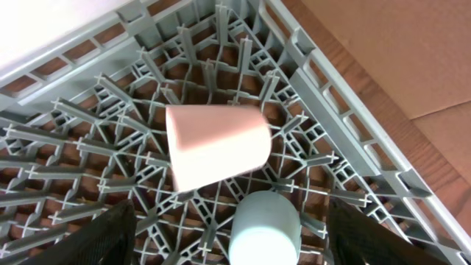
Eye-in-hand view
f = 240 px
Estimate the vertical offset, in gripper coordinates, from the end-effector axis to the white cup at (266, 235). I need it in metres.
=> You'd move 0.088 m down.
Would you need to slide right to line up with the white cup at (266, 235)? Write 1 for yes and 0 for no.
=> 1
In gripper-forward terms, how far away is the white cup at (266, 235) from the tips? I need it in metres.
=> 0.071 m along the approach axis.
